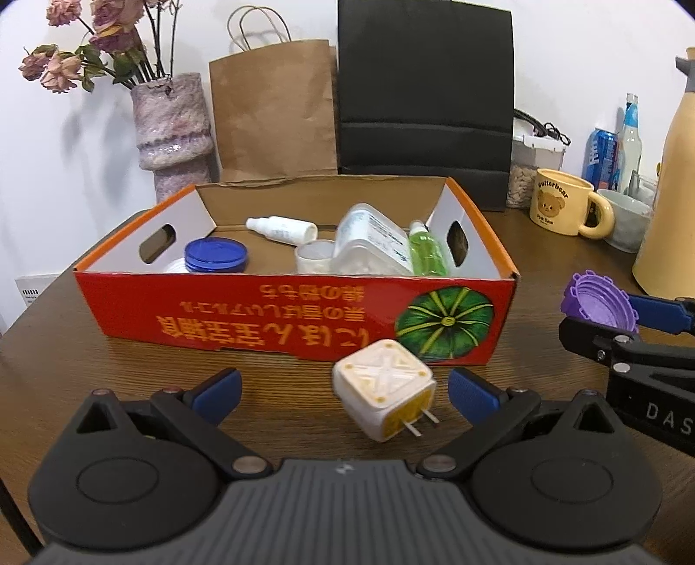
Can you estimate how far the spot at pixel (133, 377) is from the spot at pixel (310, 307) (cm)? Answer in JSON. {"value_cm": 15.1}
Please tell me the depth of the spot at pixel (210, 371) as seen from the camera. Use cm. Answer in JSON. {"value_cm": 20.6}
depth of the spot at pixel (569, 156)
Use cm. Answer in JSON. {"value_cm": 50.2}
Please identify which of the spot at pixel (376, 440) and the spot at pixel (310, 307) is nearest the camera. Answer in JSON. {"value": "spot at pixel (376, 440)"}
